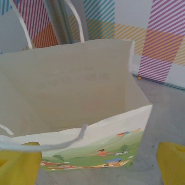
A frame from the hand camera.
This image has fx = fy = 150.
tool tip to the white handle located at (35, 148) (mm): 37
